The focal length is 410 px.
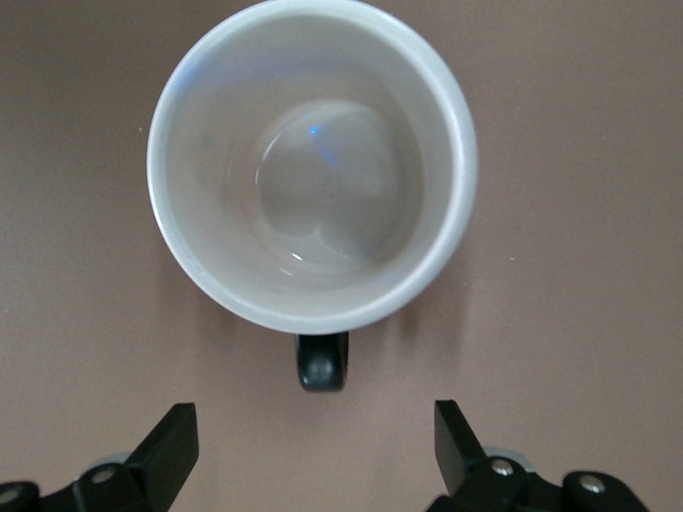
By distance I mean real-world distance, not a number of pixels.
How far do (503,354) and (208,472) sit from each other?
16.8 cm

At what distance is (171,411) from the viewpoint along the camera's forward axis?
0.459 feet

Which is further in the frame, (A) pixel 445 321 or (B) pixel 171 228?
(A) pixel 445 321

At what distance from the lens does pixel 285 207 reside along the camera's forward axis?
0.675 ft

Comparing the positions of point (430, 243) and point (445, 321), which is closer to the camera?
point (430, 243)

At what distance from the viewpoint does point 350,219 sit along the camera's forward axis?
0.205 m

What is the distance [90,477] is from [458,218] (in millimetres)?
119

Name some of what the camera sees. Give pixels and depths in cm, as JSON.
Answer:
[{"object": "mug", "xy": [313, 160], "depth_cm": 20.3}]

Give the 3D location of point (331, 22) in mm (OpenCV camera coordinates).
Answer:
(-4, -71, 125)

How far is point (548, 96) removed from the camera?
0.195 metres

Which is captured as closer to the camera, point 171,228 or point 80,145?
point 171,228

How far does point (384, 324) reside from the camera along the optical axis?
0.209 meters

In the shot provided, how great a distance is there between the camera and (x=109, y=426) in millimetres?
222

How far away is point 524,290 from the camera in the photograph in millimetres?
204

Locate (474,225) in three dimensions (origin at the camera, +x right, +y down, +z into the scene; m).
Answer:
(0.064, -0.016, 0.202)

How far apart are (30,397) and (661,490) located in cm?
33.6

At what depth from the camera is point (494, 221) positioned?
0.202 m

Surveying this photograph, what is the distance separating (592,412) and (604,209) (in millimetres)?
103
